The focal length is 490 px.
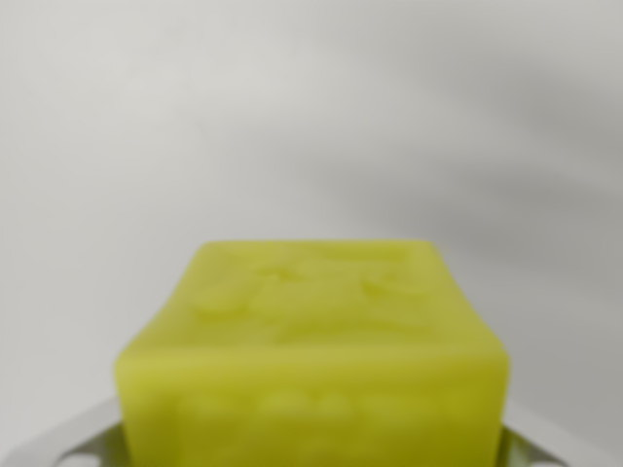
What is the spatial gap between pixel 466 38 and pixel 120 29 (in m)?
0.205

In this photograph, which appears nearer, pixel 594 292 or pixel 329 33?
pixel 329 33

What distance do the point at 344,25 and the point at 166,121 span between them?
123 millimetres

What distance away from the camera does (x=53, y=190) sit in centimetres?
32.0

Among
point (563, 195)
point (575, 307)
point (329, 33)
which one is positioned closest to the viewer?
point (329, 33)

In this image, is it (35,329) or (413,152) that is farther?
(35,329)

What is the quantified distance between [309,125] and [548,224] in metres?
0.172

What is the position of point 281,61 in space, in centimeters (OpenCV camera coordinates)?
(-2.2, -10.5, 29.8)

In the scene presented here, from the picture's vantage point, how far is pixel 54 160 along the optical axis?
1.031 feet

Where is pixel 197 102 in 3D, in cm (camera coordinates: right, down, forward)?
(-7.5, -8.2, 30.5)

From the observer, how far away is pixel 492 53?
11.71 inches

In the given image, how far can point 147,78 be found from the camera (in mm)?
300

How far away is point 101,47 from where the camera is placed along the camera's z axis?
29.5 centimetres

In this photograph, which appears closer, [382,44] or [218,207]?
[382,44]

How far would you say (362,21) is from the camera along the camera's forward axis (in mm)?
292

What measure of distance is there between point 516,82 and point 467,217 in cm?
8.8

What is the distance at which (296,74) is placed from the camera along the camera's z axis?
0.300 m

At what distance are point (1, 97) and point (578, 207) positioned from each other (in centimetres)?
37.1

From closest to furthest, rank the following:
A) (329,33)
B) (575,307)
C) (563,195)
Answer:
(329,33)
(563,195)
(575,307)

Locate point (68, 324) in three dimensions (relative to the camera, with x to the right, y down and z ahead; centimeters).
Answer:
(-17.6, 6.3, 34.9)

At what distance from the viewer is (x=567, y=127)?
12.25 inches

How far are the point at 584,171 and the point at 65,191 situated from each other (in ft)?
1.098

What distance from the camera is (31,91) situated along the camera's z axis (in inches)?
11.88
